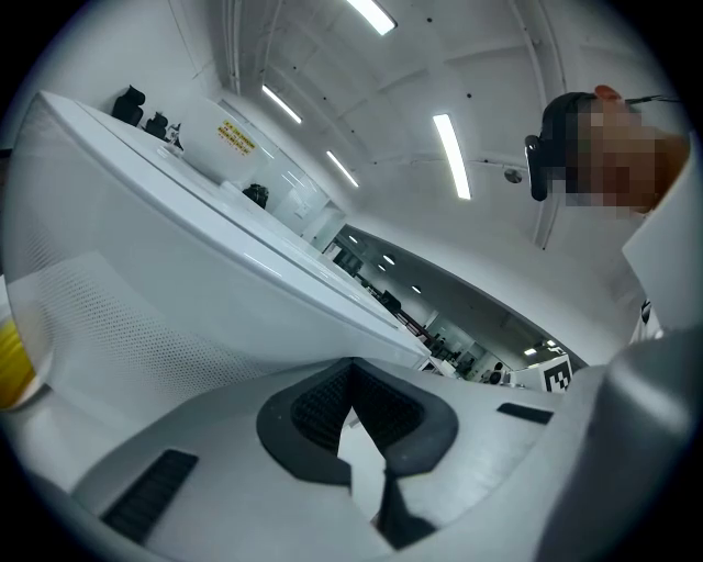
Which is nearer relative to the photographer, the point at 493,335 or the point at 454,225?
the point at 454,225

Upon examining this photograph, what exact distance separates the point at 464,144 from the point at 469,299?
4.173m

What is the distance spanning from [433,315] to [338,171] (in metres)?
5.475

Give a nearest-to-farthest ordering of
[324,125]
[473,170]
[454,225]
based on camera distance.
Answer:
1. [473,170]
2. [454,225]
3. [324,125]

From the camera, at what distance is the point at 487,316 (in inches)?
165.14

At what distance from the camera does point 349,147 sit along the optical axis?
3900mm

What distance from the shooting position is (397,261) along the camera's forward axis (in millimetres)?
5149

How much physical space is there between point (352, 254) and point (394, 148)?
10.374 ft

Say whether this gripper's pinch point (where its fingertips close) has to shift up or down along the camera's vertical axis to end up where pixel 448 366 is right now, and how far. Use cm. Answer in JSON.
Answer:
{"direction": "down", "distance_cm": 147.1}

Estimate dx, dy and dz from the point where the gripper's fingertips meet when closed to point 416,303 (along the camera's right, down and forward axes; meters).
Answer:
(2.108, 0.767, 4.949)

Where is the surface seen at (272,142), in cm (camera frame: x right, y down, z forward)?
(-213.5, -374.4, 354.8)

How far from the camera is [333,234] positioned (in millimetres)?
5410

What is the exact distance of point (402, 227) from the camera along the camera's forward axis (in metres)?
3.963

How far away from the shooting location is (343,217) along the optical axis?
5391 millimetres

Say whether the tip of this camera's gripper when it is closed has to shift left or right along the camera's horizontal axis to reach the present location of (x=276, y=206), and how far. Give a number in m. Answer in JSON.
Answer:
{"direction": "left", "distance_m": 2.206}

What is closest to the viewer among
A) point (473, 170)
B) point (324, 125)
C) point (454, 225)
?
point (473, 170)

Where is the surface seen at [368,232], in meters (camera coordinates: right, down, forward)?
(0.515, -1.329, 4.675)

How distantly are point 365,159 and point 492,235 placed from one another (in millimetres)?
3792

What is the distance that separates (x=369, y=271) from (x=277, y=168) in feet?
13.890

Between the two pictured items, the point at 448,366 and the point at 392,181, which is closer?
the point at 448,366

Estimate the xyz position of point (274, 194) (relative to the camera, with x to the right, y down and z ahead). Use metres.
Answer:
(-2.216, -2.412, 4.256)

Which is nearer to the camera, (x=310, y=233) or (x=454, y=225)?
(x=454, y=225)

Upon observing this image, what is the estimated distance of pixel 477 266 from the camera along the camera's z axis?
2.613m

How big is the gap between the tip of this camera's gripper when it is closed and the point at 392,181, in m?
5.144

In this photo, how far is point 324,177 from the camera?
466.9 cm

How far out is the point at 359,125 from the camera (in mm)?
3127

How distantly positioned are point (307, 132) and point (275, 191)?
6.531 ft
